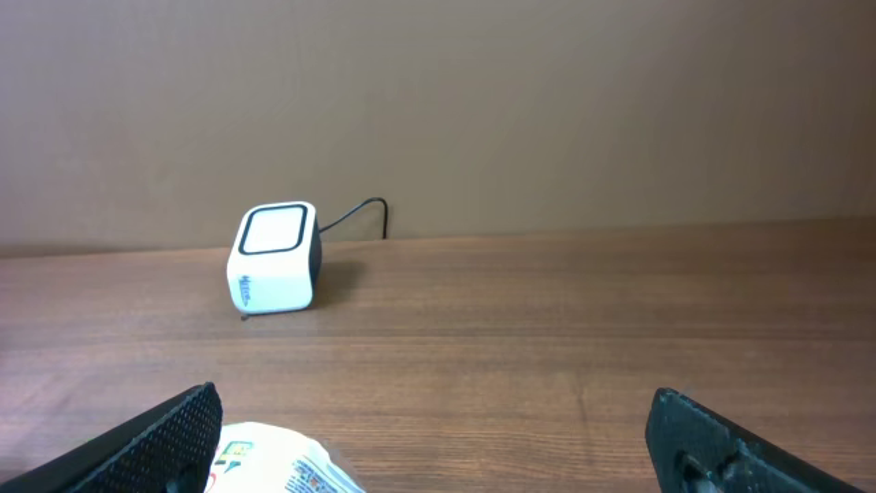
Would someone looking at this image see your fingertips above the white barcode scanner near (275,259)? no
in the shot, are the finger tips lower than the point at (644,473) no
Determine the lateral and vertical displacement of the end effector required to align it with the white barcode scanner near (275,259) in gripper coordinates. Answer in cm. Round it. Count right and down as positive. (-17, 14)
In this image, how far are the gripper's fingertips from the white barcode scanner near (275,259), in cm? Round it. 41
